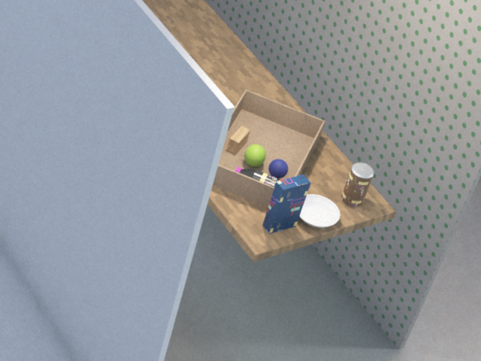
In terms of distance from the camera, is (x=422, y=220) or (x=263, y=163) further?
(x=422, y=220)

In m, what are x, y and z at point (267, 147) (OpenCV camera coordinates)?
(0.079, -0.097, 4.052)

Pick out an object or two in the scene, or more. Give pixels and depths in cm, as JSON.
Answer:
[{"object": "ball", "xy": [278, 168], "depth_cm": 387.3}, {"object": "box", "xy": [286, 204], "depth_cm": 372.3}]

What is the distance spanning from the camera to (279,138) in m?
4.099

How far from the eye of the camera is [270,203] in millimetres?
3739

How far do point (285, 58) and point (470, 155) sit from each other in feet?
3.032

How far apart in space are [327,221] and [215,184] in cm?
33.5

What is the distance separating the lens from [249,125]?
4.114 meters

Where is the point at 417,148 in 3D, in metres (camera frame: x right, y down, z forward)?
(0.555, -0.100, 4.271)

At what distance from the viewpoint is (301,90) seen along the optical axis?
15.477 ft

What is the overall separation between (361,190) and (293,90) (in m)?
0.940

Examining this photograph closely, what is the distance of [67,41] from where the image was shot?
3.791 metres

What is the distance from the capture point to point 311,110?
4.692 metres

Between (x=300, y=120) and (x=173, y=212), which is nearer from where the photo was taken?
(x=173, y=212)

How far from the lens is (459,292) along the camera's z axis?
4.862m

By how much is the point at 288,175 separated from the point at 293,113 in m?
0.229

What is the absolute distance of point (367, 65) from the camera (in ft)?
14.389

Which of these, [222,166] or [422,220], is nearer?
[222,166]
